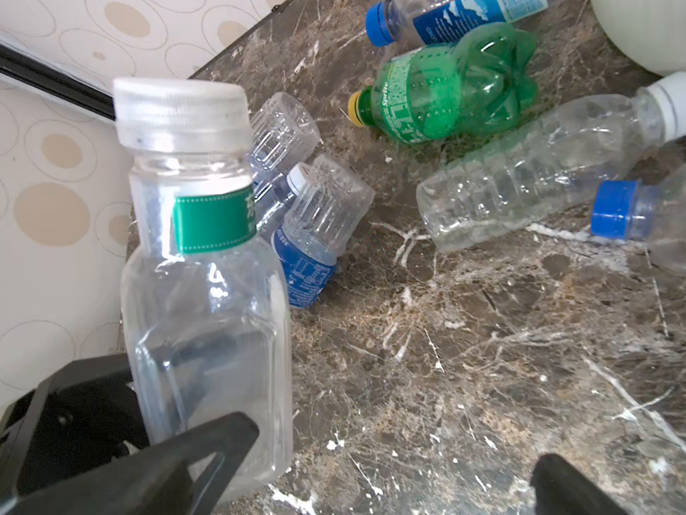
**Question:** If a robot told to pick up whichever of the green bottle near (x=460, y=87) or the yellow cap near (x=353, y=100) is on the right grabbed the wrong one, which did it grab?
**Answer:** The yellow cap.

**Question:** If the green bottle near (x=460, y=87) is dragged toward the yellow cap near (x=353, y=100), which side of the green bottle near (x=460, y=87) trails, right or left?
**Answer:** Right.

